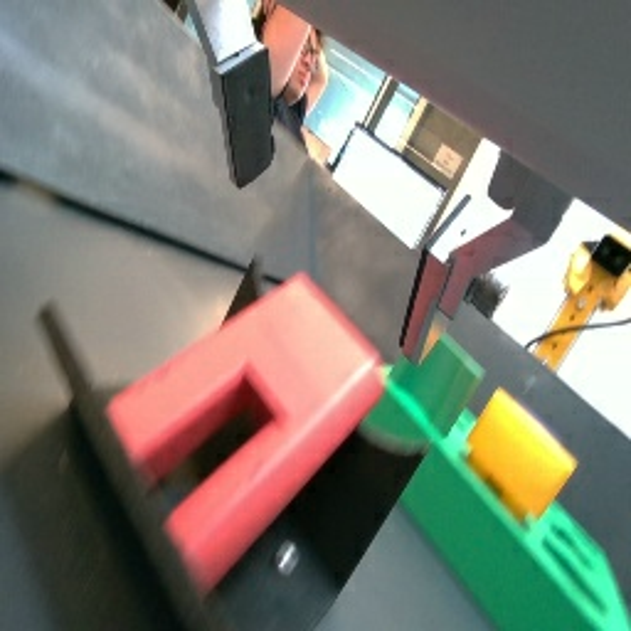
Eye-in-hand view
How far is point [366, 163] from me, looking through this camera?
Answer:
~1.882 metres
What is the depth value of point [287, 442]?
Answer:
~0.145 metres
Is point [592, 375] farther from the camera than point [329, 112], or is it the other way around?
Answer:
point [329, 112]
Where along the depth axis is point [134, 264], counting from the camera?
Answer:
~0.304 metres
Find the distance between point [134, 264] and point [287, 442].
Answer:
~0.216 metres
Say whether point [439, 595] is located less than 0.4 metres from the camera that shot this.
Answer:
yes
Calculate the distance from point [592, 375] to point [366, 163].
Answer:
~1.383 metres
